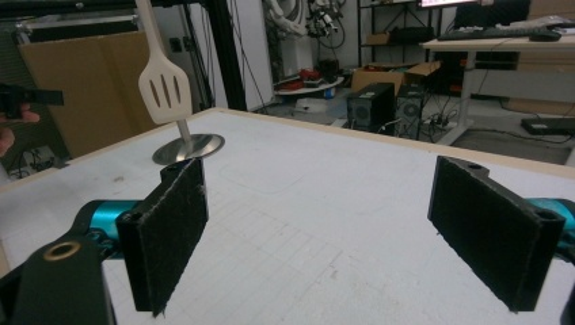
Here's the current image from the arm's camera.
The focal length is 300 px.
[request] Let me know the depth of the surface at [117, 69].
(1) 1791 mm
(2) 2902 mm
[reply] 1
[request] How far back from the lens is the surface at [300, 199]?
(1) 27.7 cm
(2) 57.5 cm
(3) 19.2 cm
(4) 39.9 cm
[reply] 4
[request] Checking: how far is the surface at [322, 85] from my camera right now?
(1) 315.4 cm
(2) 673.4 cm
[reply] 1
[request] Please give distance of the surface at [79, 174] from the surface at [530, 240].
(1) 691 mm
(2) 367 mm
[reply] 1
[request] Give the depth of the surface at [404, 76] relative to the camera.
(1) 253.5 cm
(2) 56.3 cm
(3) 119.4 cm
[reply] 1
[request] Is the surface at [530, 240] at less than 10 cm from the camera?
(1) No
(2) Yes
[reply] 2
